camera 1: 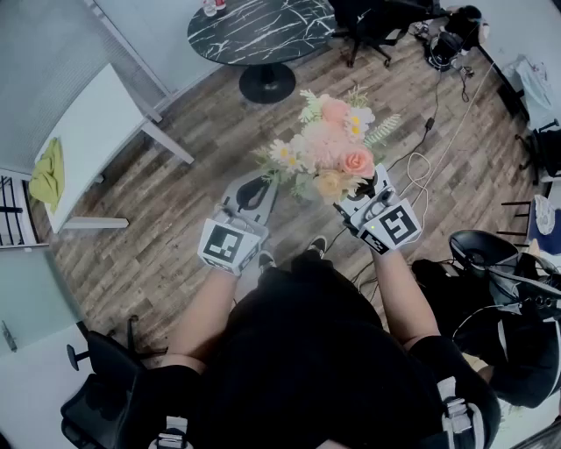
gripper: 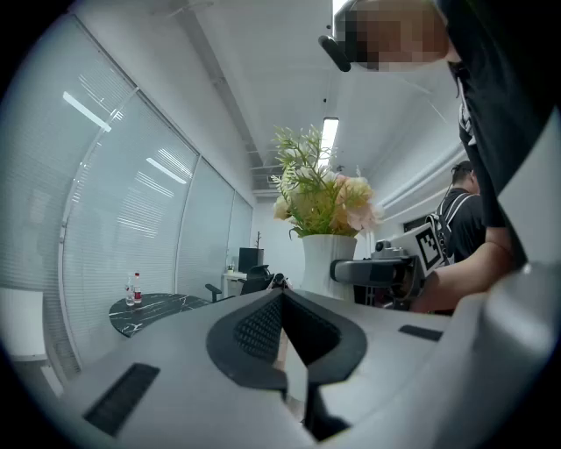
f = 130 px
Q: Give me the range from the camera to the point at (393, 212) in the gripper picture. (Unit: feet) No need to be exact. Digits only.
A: 7
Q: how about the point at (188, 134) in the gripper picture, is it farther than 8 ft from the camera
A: No
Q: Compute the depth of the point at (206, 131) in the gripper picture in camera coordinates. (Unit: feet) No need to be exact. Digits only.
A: 5
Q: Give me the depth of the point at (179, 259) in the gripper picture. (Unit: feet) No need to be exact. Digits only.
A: 4
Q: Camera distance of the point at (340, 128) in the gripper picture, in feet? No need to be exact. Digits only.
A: 6
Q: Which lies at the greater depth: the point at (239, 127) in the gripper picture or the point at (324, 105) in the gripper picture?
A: point at (239, 127) in the gripper picture
